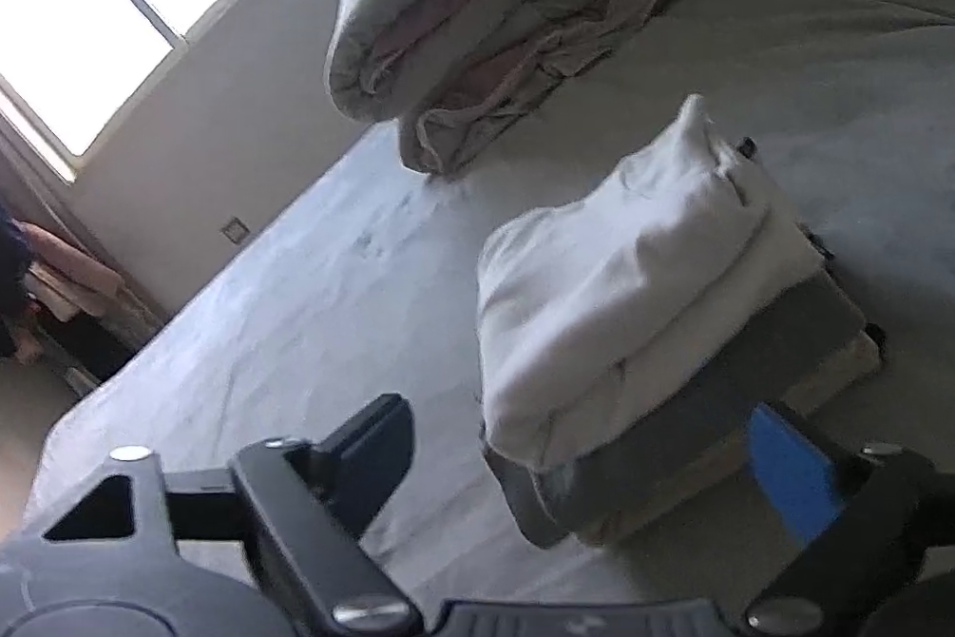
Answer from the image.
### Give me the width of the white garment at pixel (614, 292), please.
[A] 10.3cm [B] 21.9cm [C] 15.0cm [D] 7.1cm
[C]

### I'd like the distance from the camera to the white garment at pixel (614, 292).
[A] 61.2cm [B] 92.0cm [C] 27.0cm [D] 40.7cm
[C]

